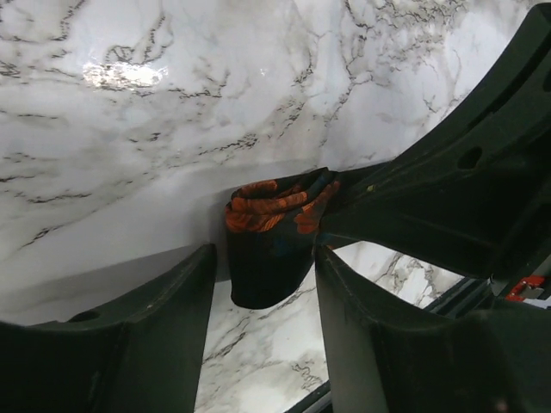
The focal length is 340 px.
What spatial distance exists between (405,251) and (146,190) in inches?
4.78

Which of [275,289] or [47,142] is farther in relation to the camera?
[275,289]

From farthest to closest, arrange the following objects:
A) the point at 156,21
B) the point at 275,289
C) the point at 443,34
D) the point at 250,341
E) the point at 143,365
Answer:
1. the point at 443,34
2. the point at 250,341
3. the point at 275,289
4. the point at 156,21
5. the point at 143,365

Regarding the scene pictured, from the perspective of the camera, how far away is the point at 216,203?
152mm

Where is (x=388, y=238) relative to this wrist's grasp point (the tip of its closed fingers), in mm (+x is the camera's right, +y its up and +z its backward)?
(61, 5, -17)

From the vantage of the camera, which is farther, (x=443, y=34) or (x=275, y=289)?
(x=443, y=34)

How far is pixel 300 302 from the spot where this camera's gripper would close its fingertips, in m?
0.070

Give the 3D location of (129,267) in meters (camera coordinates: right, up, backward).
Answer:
(-0.058, -0.022, -0.131)

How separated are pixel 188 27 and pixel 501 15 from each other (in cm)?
34.7

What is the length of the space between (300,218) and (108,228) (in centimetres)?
7.5

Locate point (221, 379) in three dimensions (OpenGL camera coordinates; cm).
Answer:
(-2.9, -8.7, -17.4)

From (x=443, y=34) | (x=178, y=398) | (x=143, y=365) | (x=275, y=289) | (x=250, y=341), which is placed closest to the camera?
(x=143, y=365)

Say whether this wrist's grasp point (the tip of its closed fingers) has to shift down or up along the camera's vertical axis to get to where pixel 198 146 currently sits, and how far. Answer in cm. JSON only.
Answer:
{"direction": "up", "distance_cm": 4.5}

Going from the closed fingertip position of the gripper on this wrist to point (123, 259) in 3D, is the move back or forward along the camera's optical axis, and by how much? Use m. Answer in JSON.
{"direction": "back", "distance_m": 0.021}

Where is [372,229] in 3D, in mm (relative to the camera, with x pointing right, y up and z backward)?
(47, -9, -166)

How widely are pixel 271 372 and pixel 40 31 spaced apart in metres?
0.192

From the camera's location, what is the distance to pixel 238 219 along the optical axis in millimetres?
134

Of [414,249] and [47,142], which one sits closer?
[47,142]

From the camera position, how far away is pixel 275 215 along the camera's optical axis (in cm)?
13.6

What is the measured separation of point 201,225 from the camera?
0.488 feet

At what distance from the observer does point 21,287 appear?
4.26 inches

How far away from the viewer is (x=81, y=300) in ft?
0.397

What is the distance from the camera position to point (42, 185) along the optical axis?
107 millimetres

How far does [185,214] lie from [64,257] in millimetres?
46

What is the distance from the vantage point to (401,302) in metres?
0.084

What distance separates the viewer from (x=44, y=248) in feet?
0.362

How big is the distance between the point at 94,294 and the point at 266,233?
6.8 centimetres
